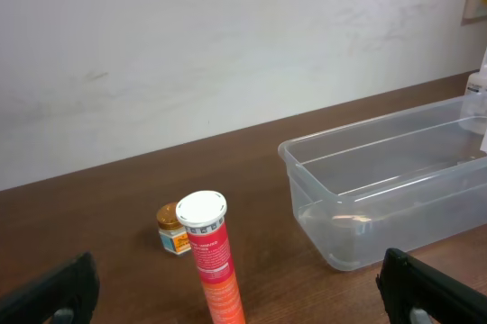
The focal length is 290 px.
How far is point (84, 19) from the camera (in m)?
0.489
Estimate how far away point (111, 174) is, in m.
0.556
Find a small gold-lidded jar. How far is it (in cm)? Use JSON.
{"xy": [171, 229], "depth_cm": 33.0}
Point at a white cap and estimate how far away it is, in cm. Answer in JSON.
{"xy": [201, 207], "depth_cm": 18.5}
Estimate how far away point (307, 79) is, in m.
0.666
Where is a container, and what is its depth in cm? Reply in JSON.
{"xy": [409, 197], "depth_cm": 25.0}
